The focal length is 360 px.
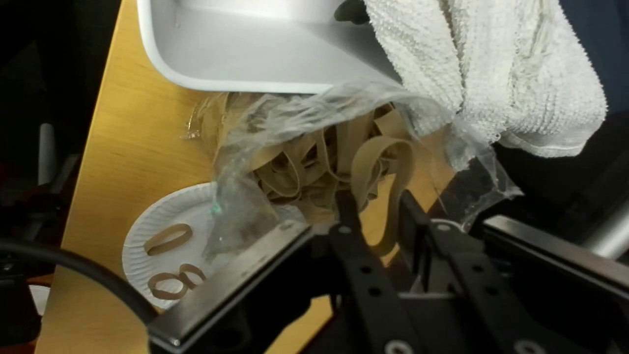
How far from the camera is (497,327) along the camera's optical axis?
0.245 ft

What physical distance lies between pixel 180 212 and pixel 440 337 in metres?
0.38

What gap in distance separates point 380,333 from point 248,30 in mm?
269

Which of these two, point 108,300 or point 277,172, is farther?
point 108,300

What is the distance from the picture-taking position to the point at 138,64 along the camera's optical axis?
319 mm

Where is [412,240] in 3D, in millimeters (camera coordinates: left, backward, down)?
(-35, -129, 22)

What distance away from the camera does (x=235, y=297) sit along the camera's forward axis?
0.303 ft

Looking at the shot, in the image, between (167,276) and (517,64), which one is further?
(167,276)

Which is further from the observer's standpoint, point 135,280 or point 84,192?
point 135,280

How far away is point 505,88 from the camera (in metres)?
0.24

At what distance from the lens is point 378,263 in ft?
0.33

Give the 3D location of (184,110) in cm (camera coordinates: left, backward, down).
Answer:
(12.8, -35.4, -6.5)

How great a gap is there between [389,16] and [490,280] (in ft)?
0.60

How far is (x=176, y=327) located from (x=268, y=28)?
277 mm

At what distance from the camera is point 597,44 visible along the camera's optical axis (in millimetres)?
276

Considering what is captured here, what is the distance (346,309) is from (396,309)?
0.052 ft

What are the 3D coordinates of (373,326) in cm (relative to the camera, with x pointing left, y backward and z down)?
(-1.3, -7.6, 3.2)

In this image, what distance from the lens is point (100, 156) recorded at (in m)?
0.35

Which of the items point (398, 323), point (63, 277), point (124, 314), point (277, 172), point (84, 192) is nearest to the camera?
point (398, 323)

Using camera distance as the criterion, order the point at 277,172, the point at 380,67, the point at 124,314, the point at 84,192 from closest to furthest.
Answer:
the point at 277,172 → the point at 380,67 → the point at 84,192 → the point at 124,314

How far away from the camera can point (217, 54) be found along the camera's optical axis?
0.23m

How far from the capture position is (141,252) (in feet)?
1.40

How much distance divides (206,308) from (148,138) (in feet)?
1.02
